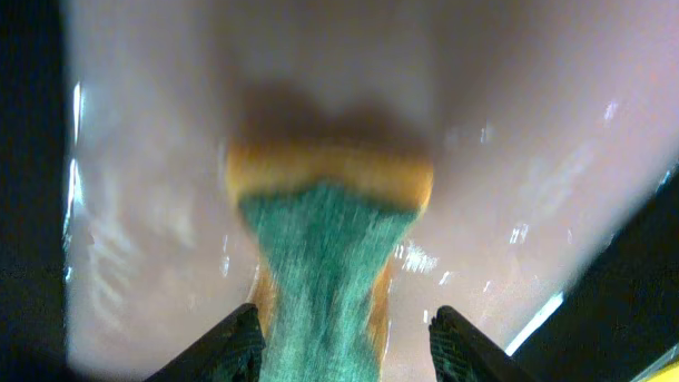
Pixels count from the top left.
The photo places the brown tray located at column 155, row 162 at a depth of ten centimetres.
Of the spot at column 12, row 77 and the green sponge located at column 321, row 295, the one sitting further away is the green sponge located at column 321, row 295.
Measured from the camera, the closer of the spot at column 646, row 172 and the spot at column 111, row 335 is the spot at column 646, row 172.
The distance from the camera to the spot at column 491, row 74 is nine centimetres.
